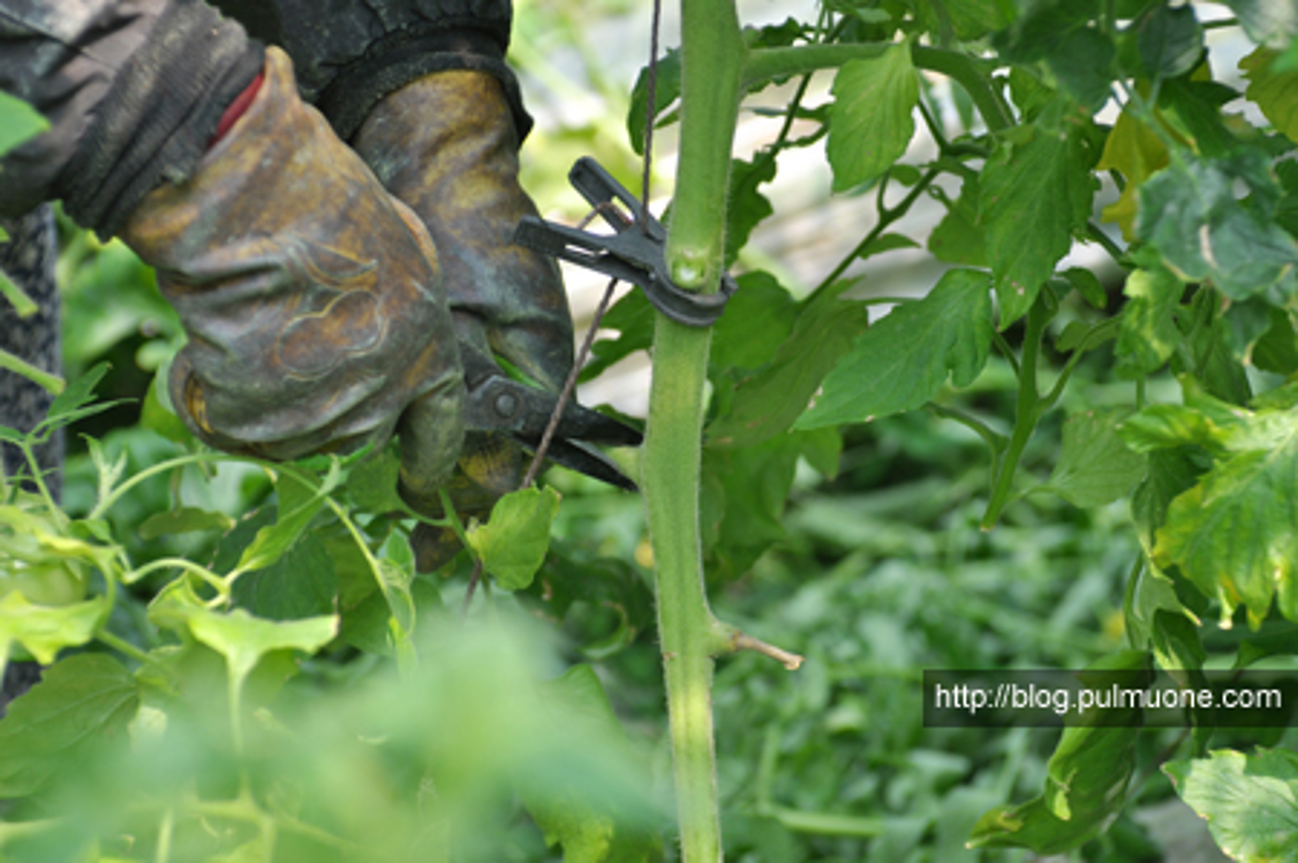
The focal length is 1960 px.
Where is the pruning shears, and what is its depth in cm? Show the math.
Position in the image: (535, 419)
Opposite edges: (465, 382), (636, 489)
Span in the image = √((636 − 465)² + (489 − 382)²) = 202 px
Real span ≈ 7.3 cm
Depth = focal length × real span / span in the image = 1960 × 7.3 / 202 = 70.8 cm
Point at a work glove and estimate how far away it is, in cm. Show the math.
Position in the image: (480, 255)
Opposite edges: (451, 70), (503, 492)
Span in the image = √((503 − 451)² + (492 − 70)²) = 425 px
Real span ≈ 16.0 cm
Depth = focal length × real span / span in the image = 1960 × 16.0 / 425 = 73.8 cm
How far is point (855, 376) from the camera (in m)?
0.647
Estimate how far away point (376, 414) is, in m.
0.663
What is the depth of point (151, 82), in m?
0.600
